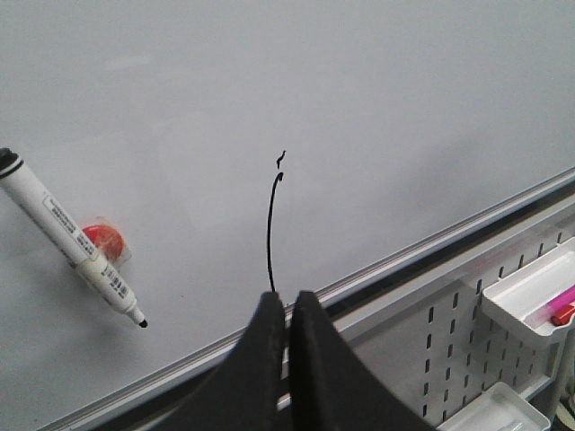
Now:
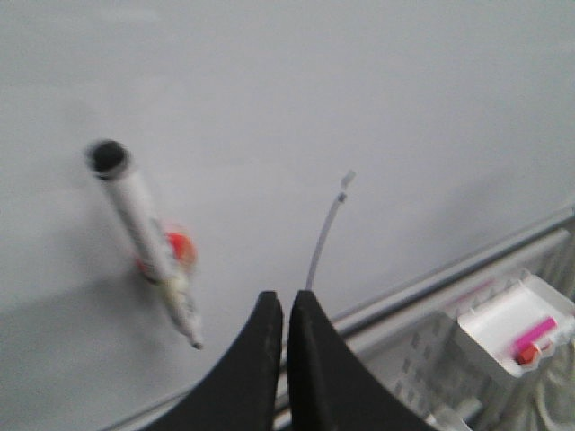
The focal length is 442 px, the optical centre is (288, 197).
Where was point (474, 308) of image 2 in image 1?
[502, 277]
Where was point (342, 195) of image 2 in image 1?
[281, 174]
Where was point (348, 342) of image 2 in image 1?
[346, 322]
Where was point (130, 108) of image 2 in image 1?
[26, 116]
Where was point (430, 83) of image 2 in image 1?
[347, 50]
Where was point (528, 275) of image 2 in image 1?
[569, 237]
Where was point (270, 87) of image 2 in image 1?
[162, 78]
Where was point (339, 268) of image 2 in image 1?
[303, 245]
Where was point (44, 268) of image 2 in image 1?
out of view
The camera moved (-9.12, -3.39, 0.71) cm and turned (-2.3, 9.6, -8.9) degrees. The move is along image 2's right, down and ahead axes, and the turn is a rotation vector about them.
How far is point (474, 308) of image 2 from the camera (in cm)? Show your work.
Match in image 1: (502, 277)
Lens distortion: small
Without the rotation = (502, 277) rotated by (2.3, -9.6, 8.9) degrees = (404, 279)
Disparity in x = 404 − 474 = -70 px
Pixels from centre = 404 − 288 = 116 px
Depth = (focal length × move right − pixels from centre × move ahead) ÷ disparity = (442 × (-9.12) − 116 × 0.71) ÷ (-70) = (-4031.04 − 82.36) ÷ (-70) = -4113.4 ÷ (-70) = 58.8 cm
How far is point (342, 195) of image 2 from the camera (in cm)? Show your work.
Match in image 1: (281, 174)
Lens distortion: small
Without the rotation = (281, 174) rotated by (2.3, -9.6, 8.9) degrees = (211, 149)
Disparity in x = 211 − 342 = -131 px
Pixels from centre = 211 − 288 = -77 px
Depth = (focal length × move right − pixels from centre × move ahead) ÷ disparity = (442 × (-9.12) − (-77) × 0.71) ÷ (-131) = (-4031.04 − (-54.67)) ÷ (-131) = -3976.37 ÷ (-131) = 30.4 cm
